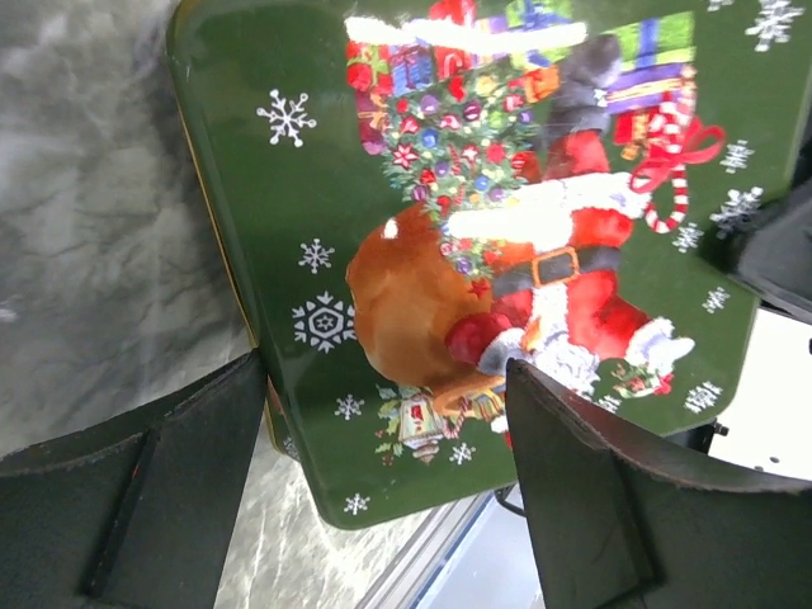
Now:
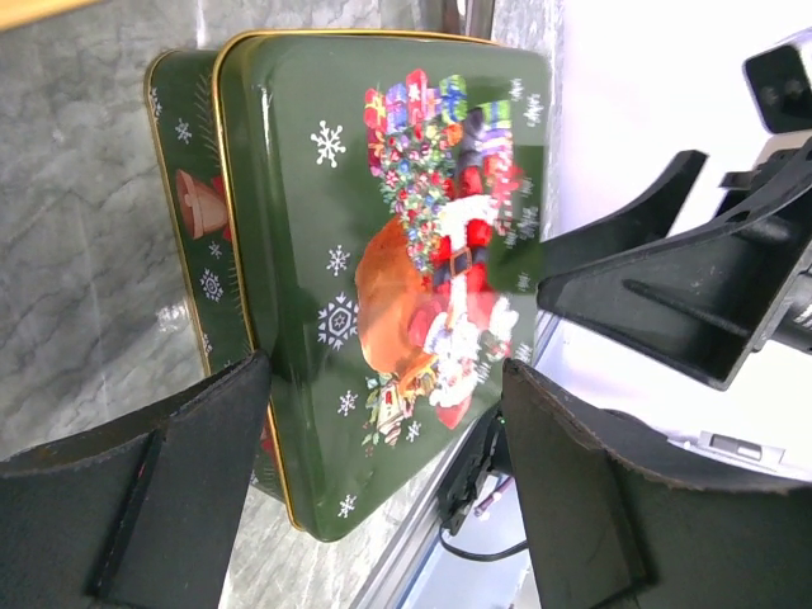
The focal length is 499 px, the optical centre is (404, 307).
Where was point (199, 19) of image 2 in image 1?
out of view
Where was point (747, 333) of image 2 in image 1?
out of view
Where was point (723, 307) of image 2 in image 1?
out of view
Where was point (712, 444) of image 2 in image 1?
hidden
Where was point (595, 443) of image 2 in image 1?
on the gripper
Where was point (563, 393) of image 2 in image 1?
on the gripper
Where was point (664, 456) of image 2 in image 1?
on the gripper
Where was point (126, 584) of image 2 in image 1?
on the gripper
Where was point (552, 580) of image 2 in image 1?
on the gripper
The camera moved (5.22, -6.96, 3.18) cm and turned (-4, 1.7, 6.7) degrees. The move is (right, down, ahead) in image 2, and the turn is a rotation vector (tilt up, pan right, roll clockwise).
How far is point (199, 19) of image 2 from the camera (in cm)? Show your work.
Match in image 1: out of view, so can't triangulate
Estimated depth ≈ 15.7 cm
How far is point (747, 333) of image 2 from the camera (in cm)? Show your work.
Match in image 1: out of view, so can't triangulate
Estimated depth ≈ 18.7 cm
